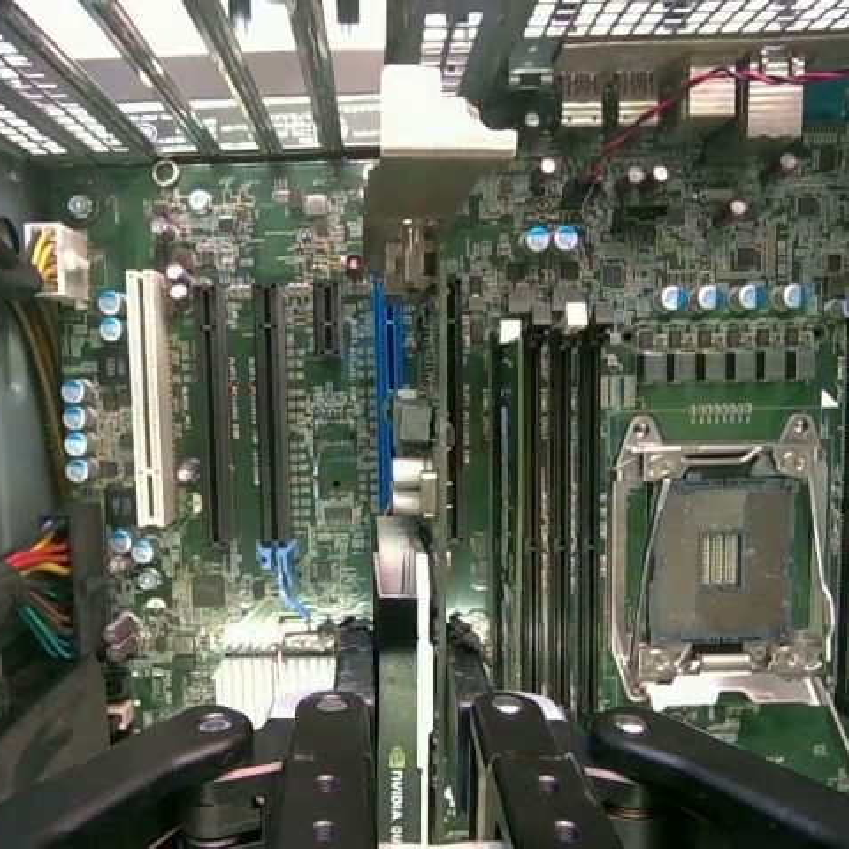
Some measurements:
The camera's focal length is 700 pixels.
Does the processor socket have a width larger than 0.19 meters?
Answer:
no
